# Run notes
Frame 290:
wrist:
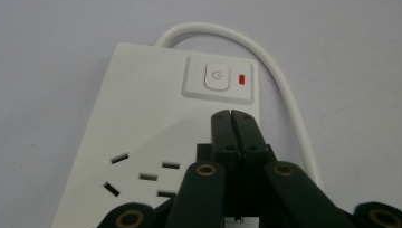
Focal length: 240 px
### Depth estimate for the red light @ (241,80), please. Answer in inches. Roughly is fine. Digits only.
5

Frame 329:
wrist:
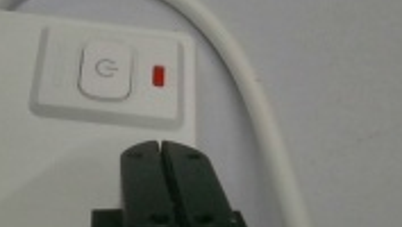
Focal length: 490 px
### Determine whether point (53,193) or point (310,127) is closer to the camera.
point (53,193)

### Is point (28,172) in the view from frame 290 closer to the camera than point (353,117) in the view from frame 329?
yes

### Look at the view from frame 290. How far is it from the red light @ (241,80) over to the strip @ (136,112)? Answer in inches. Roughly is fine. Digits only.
2

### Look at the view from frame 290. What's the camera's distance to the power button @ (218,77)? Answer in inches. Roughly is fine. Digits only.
5

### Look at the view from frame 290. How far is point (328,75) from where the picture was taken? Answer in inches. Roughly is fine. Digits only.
7

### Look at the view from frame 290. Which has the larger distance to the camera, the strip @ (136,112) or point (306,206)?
strip @ (136,112)

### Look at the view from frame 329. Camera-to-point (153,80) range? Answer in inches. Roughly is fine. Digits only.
5

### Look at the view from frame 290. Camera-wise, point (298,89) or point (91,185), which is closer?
point (91,185)

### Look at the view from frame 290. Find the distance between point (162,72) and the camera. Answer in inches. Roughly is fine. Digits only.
5

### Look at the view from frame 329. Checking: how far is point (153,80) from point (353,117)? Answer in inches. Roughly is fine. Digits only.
3

